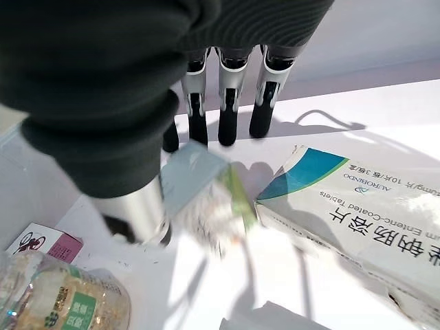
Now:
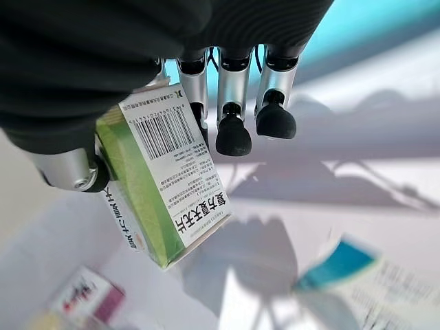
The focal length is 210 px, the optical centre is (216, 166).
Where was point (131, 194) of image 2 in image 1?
moved
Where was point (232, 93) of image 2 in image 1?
moved
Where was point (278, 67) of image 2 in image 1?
on the gripper
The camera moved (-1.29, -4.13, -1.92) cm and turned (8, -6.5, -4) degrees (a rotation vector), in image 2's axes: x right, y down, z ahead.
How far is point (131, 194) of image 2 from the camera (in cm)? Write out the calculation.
Match in image 1: it moved, so can't triangulate
Estimated depth ≈ 7.1 cm
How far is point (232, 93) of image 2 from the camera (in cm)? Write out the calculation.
Match in image 1: it moved, so can't triangulate
Estimated depth ≈ 10.0 cm
